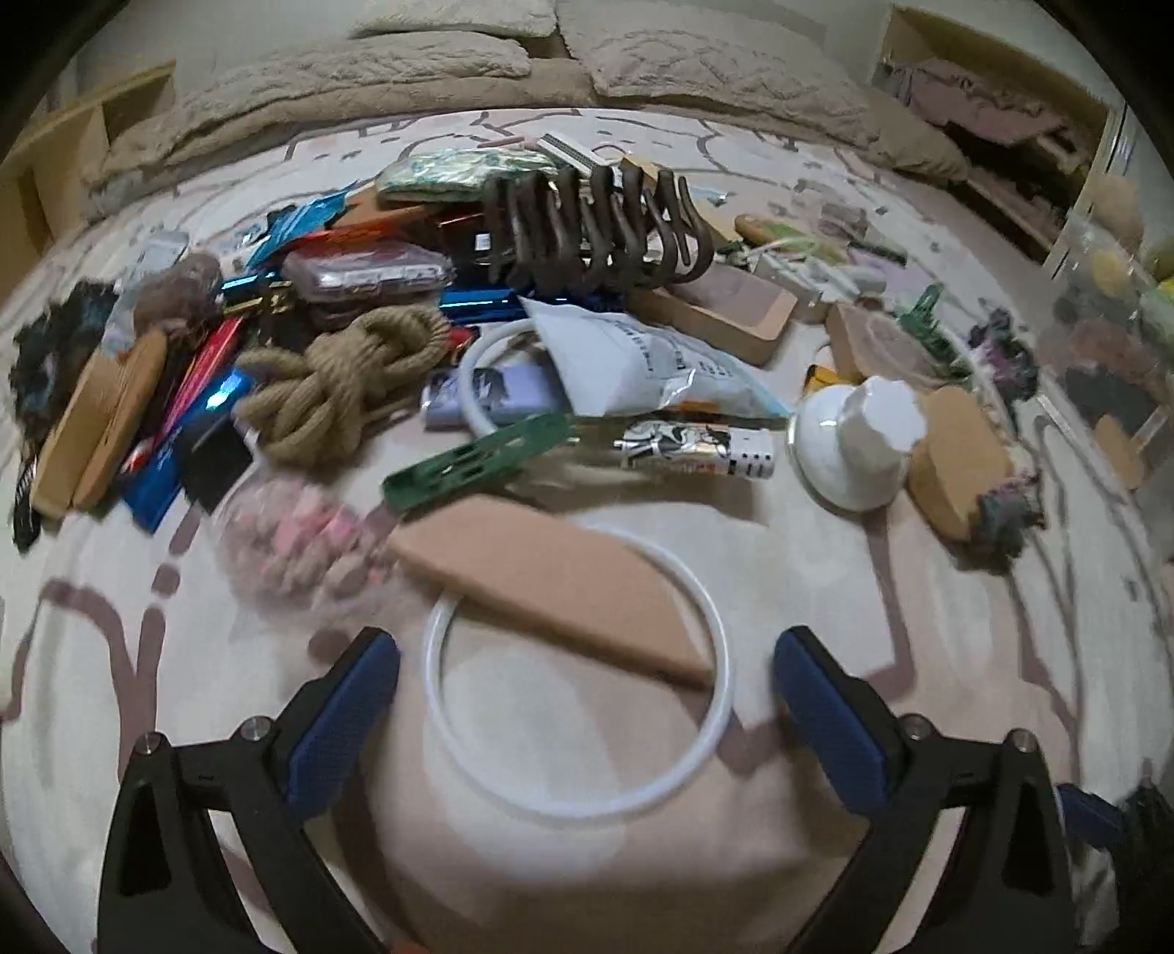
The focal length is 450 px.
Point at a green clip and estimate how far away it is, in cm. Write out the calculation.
Location: (491, 459)
Edges: (384, 502), (571, 423)
Size in the image = √((571 - 384)² + (502 - 423)²) = 203 px
Physical size ≈ 5.4 cm
Distance = focal length × physical size / size in the image = 450 × 5.4 / 203 = 12.0 cm
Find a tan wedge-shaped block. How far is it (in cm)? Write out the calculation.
Location: (572, 581)
Edges: (430, 514), (693, 643)
Size in the image = √((693 - 430)² + (643 - 514)²) = 293 px
Physical size ≈ 7.4 cm
Distance = focal length × physical size / size in the image = 450 × 7.4 / 293 = 11.4 cm
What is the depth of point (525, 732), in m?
0.100
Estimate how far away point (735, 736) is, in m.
0.102
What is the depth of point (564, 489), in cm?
13.7
